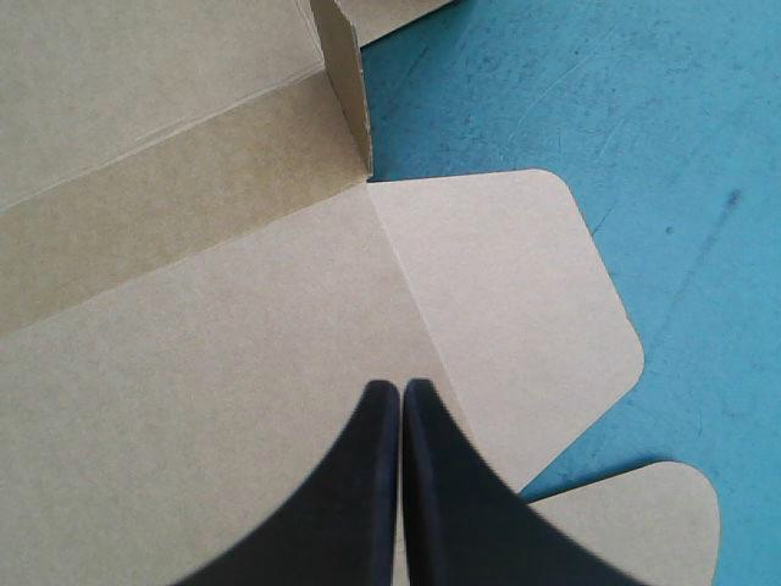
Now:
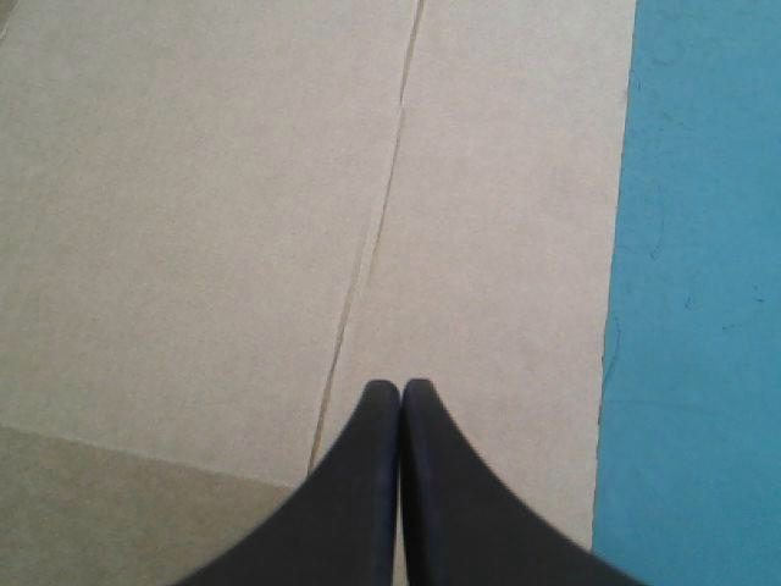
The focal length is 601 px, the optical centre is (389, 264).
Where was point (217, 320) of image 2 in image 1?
hidden
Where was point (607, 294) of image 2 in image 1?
out of view
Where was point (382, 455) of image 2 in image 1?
on the gripper
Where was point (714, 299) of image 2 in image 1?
out of view
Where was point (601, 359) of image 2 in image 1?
out of view
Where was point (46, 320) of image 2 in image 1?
[177, 505]
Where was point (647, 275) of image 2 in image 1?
out of view
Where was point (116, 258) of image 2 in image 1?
[232, 468]
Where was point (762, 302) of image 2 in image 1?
out of view
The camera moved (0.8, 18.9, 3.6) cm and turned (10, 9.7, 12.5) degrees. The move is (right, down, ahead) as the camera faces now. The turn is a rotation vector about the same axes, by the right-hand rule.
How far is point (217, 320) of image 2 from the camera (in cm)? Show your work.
Match in image 1: hidden, so can't triangulate
Depth ≈ 24.3 cm
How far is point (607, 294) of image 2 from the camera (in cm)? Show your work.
Match in image 1: out of view, so can't triangulate
Depth ≈ 24.4 cm
